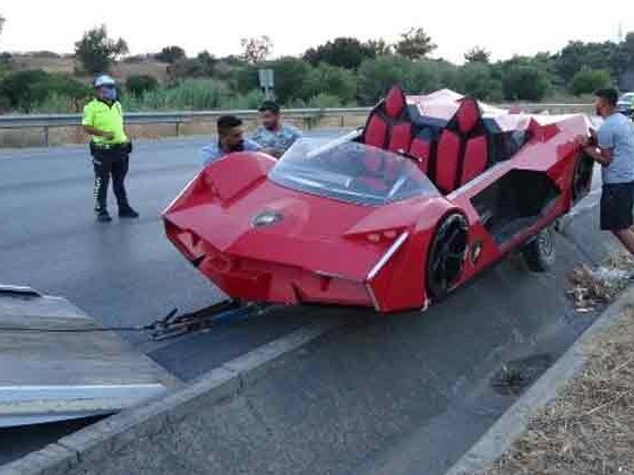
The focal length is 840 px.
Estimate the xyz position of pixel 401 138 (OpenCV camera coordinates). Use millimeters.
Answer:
(782, -919, 7717)

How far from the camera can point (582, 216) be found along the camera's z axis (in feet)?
32.7

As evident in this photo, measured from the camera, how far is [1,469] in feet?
11.1

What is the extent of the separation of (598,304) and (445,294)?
3.24 metres

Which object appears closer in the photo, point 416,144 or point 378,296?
point 378,296

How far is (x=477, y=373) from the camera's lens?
6.21 meters

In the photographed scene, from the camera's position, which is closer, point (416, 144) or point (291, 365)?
point (291, 365)

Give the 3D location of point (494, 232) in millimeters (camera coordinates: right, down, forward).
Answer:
(1457, -42, 6809)

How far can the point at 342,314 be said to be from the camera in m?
5.65

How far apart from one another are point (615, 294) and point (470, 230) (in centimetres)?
294

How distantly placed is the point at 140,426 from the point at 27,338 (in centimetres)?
130

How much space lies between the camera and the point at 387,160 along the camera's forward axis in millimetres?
5877

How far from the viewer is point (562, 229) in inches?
363

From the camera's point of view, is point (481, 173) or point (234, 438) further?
point (481, 173)

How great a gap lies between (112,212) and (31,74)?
31.4 meters

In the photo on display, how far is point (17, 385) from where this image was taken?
396 centimetres

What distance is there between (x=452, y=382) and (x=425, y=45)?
215 ft

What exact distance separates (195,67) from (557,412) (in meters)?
66.7

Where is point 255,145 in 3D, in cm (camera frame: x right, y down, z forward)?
(-56, -85, 770)

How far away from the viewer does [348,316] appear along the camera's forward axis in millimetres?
5645

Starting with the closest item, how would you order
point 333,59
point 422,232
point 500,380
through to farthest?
point 422,232, point 500,380, point 333,59

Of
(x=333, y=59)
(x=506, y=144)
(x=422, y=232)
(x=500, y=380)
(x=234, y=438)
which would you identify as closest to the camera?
(x=234, y=438)

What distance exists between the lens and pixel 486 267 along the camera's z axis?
6.38 metres
